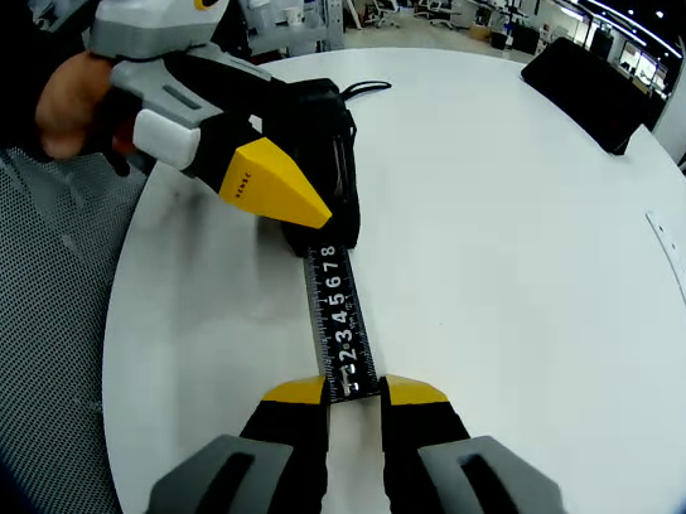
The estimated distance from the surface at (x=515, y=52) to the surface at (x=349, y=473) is 502 cm.
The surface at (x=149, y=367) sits 13 cm from the camera.
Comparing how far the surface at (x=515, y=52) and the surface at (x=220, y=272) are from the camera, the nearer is the surface at (x=220, y=272).
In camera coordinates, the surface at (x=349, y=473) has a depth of 10 cm.
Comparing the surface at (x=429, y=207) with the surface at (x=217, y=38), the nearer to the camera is the surface at (x=429, y=207).
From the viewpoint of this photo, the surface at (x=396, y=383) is 10 cm away.
